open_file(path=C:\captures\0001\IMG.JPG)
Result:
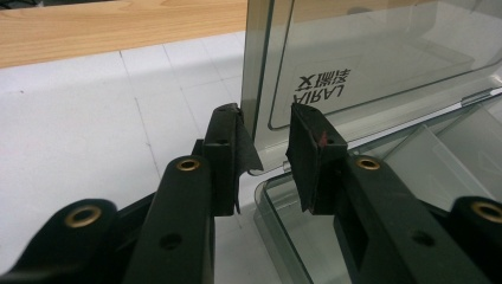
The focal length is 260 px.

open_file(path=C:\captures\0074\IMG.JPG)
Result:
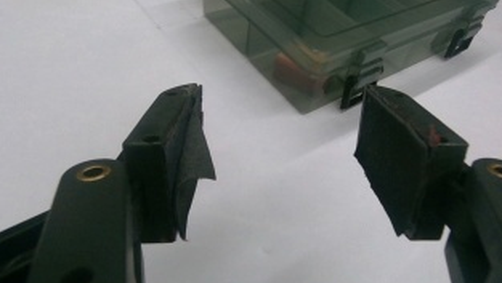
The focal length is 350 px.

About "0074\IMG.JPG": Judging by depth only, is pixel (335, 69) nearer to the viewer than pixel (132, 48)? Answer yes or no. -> Yes
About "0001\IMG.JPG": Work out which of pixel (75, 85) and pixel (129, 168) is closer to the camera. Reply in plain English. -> Pixel (75, 85) and pixel (129, 168) differ in depth, and the closer of them is pixel (129, 168).
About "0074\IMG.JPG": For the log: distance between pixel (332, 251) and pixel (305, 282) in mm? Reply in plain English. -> distance from pixel (332, 251) to pixel (305, 282) is roughly 20mm
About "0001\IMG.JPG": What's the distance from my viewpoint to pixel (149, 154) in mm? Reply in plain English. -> The camera sees pixel (149, 154) at a depth of 151mm.
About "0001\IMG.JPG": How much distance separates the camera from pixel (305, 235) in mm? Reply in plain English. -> The camera sees pixel (305, 235) at a depth of 138mm.
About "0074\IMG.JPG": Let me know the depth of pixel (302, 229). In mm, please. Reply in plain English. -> The camera is separated from pixel (302, 229) by 168mm.
